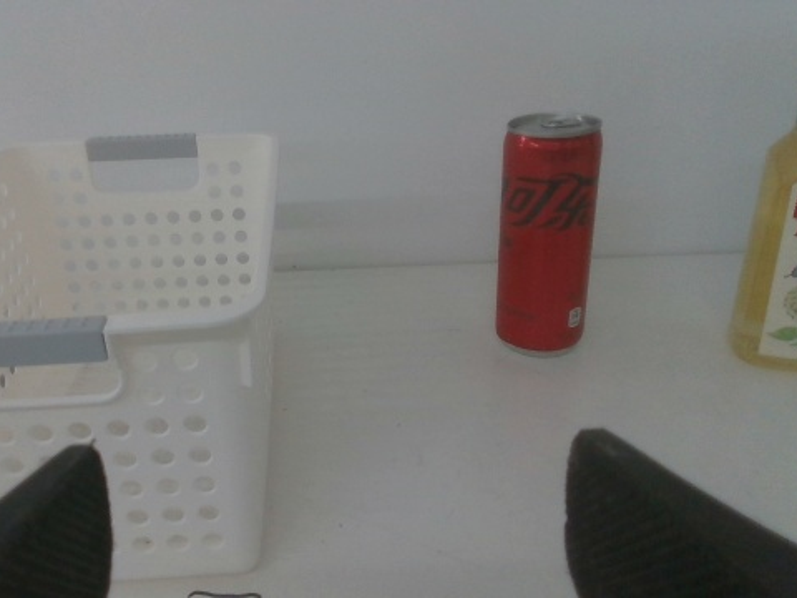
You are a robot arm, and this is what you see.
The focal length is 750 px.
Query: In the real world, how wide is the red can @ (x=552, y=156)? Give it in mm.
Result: 53 millimetres.
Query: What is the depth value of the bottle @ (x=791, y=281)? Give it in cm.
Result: 43.7 centimetres.
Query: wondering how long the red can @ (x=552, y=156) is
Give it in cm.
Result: 15.3 centimetres.
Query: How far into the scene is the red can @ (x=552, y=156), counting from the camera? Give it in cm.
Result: 42.1 centimetres.
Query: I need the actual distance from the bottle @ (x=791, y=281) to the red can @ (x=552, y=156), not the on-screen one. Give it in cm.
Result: 16.0 centimetres.
